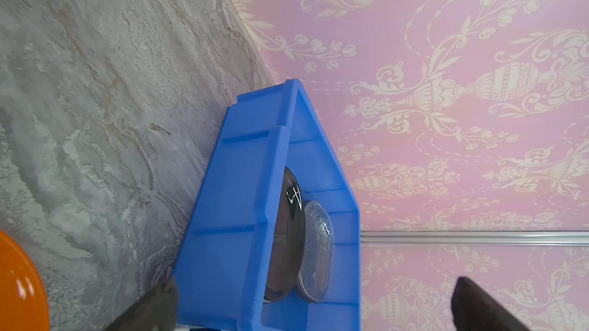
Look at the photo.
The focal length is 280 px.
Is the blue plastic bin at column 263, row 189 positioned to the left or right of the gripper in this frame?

left

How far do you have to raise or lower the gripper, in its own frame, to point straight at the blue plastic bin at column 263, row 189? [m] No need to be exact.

down: 0.06 meters

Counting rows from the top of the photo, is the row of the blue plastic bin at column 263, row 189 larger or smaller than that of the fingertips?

smaller

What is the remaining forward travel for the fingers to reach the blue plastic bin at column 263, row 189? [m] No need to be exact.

approximately 0.13 meters

